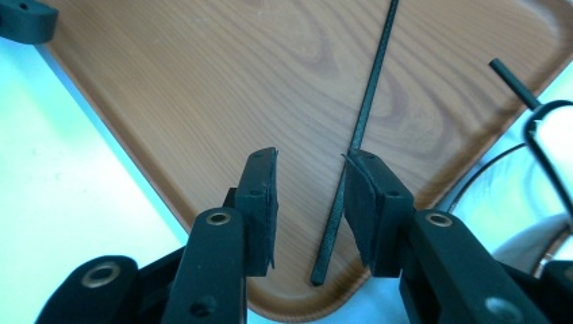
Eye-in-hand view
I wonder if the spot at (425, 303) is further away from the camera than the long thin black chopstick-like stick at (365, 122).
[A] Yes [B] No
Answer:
B
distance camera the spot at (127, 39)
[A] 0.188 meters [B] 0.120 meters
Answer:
A
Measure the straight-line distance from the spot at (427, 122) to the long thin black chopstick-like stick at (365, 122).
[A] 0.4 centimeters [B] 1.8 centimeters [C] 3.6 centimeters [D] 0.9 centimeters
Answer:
C
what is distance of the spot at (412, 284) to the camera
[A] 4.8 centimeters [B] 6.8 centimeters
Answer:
B
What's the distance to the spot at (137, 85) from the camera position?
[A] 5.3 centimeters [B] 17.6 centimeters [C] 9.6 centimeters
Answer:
B
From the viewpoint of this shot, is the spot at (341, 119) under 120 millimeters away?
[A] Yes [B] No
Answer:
B
